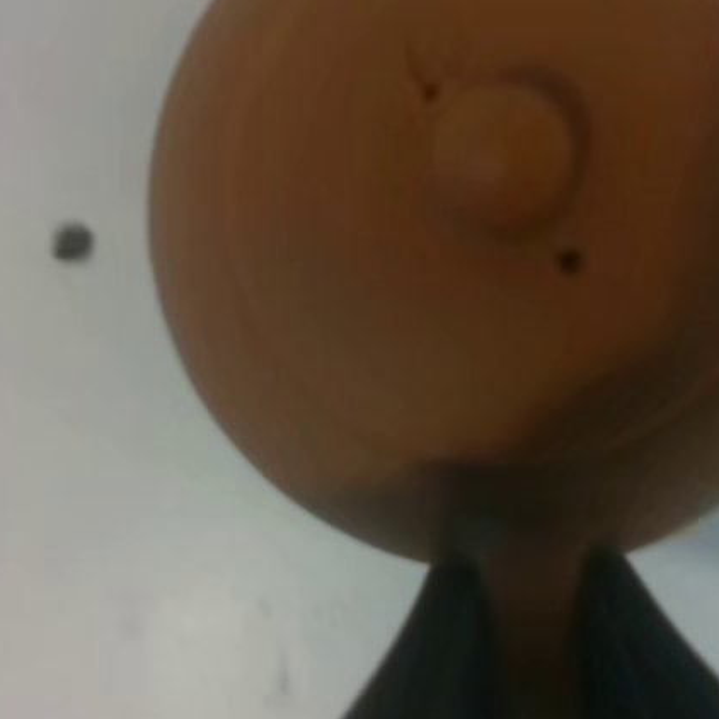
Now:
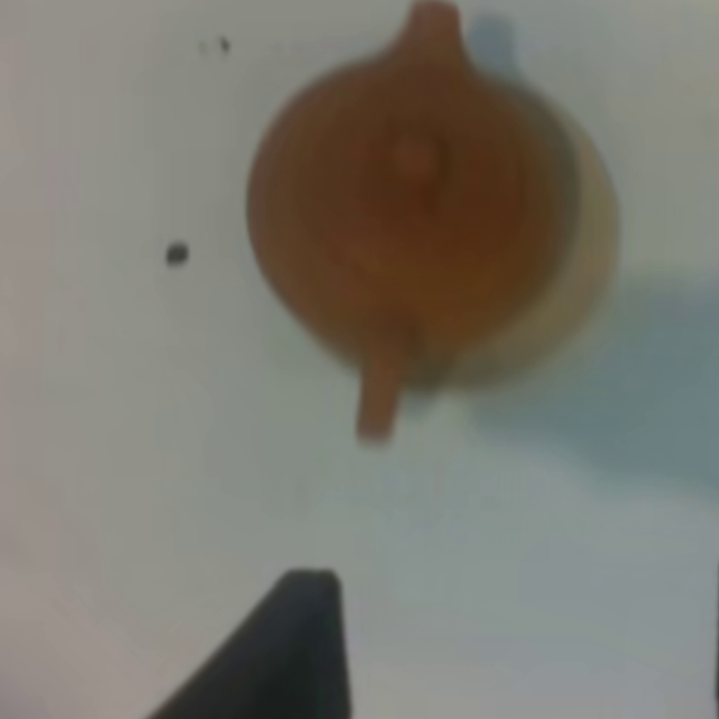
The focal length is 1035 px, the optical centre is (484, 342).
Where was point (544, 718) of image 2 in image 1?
out of view
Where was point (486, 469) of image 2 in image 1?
hidden
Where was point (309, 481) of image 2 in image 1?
[316, 701]
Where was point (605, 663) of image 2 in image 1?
out of view
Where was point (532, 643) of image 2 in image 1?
out of view
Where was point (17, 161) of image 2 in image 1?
out of view
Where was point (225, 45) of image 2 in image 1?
out of view
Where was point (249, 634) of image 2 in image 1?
on the gripper
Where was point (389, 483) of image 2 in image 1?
hidden
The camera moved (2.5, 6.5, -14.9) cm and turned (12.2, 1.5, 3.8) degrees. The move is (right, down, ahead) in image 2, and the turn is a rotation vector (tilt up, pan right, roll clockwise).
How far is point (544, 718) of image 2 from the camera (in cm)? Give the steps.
In image 1: out of view, so can't triangulate
Depth ≈ 31.8 cm
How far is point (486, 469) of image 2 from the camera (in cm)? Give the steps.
In image 1: hidden, so can't triangulate
Depth ≈ 32.7 cm
